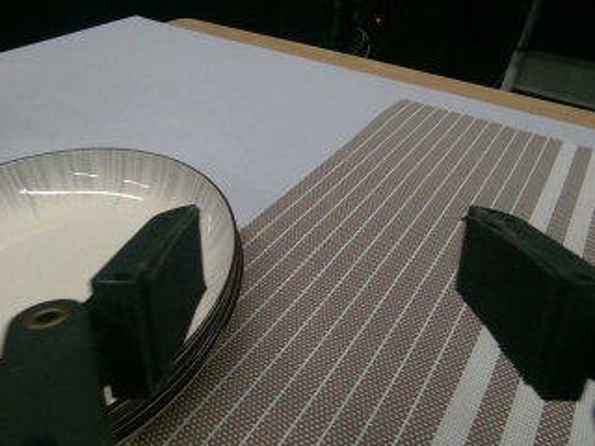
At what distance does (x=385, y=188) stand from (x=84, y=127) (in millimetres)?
272

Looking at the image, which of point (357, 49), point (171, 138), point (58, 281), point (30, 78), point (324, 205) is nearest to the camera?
point (58, 281)

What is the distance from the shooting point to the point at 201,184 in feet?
0.747

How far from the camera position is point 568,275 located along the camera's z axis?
67mm

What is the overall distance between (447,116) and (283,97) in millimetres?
162

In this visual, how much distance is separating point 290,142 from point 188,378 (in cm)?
23.1

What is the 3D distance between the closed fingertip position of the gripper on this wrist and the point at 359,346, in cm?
10.3

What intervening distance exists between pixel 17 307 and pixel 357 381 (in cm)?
17.7

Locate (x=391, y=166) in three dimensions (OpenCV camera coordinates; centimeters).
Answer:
(7.3, -4.4, 31.6)

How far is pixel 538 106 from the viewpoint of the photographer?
434 millimetres

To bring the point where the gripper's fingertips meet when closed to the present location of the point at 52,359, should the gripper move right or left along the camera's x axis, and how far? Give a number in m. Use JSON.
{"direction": "left", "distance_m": 0.043}

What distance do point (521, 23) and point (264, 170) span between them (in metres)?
1.554

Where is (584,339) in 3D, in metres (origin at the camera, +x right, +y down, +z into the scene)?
(0.049, 0.020, 0.068)

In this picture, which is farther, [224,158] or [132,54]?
[132,54]

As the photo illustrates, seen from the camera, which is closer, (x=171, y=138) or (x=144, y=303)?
(x=144, y=303)

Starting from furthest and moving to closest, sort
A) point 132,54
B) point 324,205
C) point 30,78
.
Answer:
point 132,54 > point 30,78 > point 324,205

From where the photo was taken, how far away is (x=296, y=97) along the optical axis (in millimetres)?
416

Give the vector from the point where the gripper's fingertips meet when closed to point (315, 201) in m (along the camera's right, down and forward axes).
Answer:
(0.003, -0.021, 0.171)

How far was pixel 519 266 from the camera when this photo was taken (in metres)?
0.078

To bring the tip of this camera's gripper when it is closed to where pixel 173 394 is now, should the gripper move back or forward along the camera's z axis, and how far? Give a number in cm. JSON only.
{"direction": "forward", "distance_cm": 4.2}

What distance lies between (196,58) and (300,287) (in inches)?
15.26

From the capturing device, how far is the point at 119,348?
0.071 m

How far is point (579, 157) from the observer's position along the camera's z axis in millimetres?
324

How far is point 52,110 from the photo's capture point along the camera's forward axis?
1.271ft

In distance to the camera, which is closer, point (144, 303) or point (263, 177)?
point (144, 303)

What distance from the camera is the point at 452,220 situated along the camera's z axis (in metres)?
0.266

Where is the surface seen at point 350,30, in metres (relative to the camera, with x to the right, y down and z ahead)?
(0.240, -0.873, 1.823)
